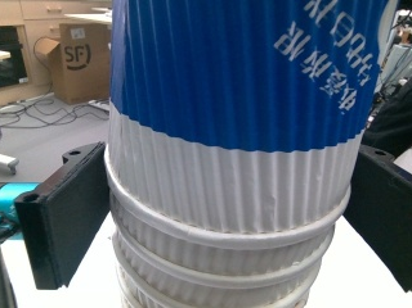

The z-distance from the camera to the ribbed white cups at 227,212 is 6 centimeters.
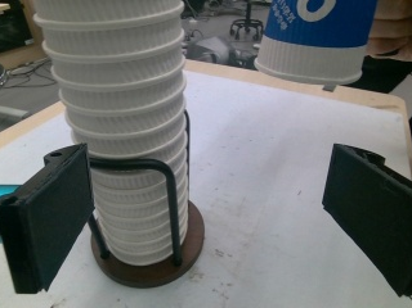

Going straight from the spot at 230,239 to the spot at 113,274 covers 11 centimeters.
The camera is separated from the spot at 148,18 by 12 centimeters.
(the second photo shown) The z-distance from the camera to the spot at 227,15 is 359 centimeters.
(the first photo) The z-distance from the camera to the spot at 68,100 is 238 centimeters.
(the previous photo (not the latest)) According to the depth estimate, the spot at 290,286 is 7 centimeters from the camera.
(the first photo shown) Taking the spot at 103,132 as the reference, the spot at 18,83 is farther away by 32 centimeters.
